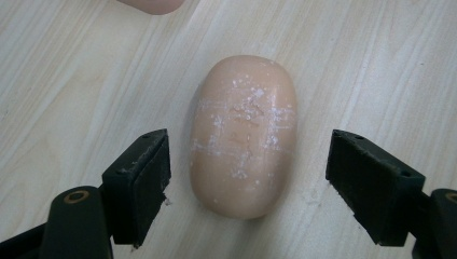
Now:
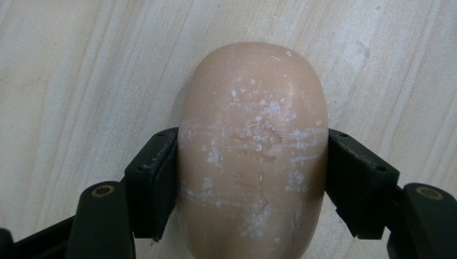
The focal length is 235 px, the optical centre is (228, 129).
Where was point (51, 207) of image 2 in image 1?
[93, 168]
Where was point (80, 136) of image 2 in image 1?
[120, 117]
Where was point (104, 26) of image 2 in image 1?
[145, 45]
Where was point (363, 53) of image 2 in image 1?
[323, 68]
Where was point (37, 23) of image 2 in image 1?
[102, 42]
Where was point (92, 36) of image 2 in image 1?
[137, 51]
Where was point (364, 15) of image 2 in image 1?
[323, 43]
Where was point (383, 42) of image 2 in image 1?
[336, 61]
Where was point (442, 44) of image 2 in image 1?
[378, 64]
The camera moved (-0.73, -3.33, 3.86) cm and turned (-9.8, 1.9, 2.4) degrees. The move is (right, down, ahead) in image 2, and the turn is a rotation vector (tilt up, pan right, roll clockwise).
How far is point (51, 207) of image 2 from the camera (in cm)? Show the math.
Same point in image 1: (93, 168)
Lens distortion: small
Corrected for the turn = (93, 168) rotated by (9.8, -1.9, -2.4) degrees = (86, 134)
Parallax in y = 134 - 207 = -73 px
Pixels from centre = 134 - 129 = 5 px
Depth = (focal length * move down - pixels from centre * move ahead) / parallax = (235 * (-3.33) - 5 * 3.86) / (-73) = (-782.55 - 19.3) / (-73) = -801.85 / (-73) = 11.0 cm
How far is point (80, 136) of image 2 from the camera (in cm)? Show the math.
Same point in image 1: (120, 117)
Lens distortion: small
Corrected for the turn = (120, 117) rotated by (9.8, -1.9, -2.4) degrees = (107, 80)
Parallax in y = 80 - 136 = -56 px
Pixels from centre = 80 - 129 = -49 px
Depth = (focal length * move down - pixels from centre * move ahead) / parallax = (235 * (-3.33) - (-49) * 3.86) / (-56) = (-782.55 - (-189.14)) / (-56) = -593.41 / (-56) = 10.6 cm
